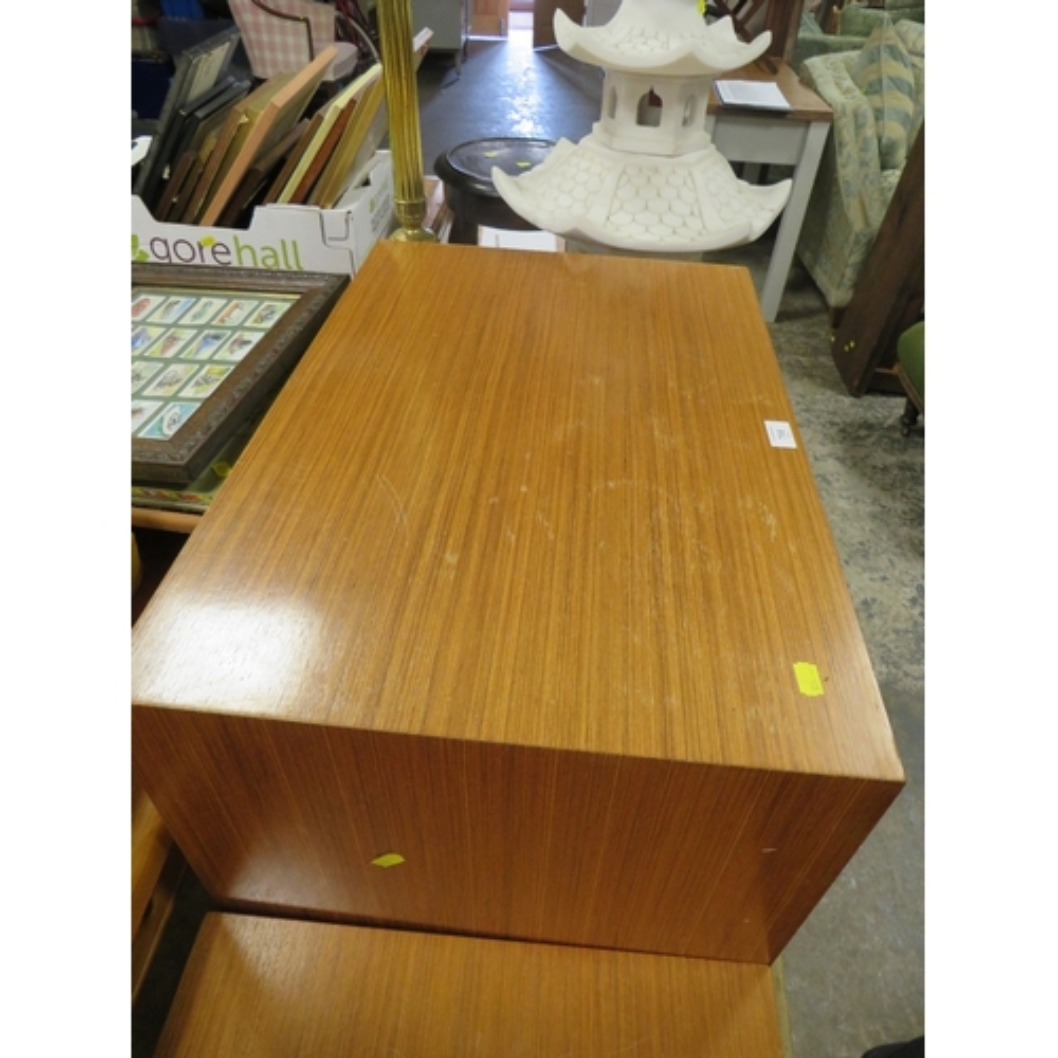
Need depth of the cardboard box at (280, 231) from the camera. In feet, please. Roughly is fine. approx. 5 ft
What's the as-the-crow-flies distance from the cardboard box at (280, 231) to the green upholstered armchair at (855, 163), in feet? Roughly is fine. approx. 5 ft
